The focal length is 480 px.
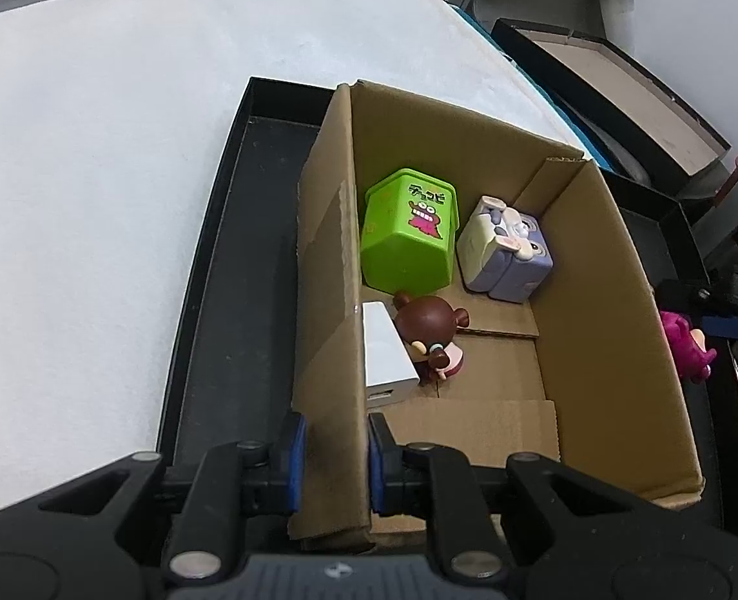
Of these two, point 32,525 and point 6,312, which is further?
point 6,312

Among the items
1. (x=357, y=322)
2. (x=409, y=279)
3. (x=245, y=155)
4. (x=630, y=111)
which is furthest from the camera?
(x=630, y=111)

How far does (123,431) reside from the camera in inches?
7.83

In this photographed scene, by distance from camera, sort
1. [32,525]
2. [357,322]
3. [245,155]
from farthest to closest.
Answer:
[245,155] → [357,322] → [32,525]

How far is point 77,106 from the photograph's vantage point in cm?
29.9

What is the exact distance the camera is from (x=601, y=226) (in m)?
0.244

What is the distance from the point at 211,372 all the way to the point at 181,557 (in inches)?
6.89

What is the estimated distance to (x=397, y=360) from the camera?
0.731 feet

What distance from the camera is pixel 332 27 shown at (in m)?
0.453

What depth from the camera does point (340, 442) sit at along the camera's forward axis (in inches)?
5.31

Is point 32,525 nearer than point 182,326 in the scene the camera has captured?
Yes

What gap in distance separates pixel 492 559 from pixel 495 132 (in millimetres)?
232

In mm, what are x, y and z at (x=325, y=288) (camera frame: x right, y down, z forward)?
(-16, -4, 171)

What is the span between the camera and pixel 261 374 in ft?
0.766

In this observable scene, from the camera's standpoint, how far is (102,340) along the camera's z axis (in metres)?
0.219

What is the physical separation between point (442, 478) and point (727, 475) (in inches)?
14.69

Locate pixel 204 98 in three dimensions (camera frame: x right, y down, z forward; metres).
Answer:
(-0.127, -0.160, 0.338)

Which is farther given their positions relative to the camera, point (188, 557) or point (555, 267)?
point (555, 267)

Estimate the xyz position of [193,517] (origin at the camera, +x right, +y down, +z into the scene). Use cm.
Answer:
(-2.8, 3.6, 6.9)

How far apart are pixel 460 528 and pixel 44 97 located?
1.334 ft

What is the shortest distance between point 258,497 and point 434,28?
0.570m

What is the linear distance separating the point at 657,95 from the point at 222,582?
1047 mm

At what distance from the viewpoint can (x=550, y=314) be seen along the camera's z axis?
0.278 metres
